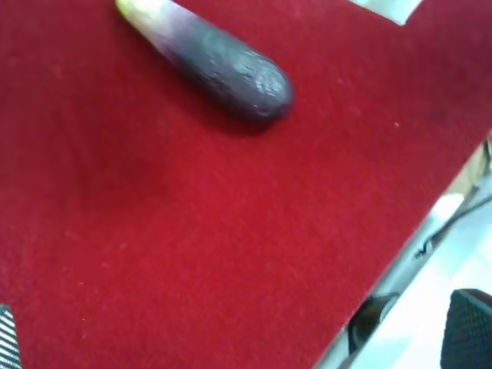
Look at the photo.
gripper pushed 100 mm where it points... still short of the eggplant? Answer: Yep.
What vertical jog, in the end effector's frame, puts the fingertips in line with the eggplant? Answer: 19 mm up.
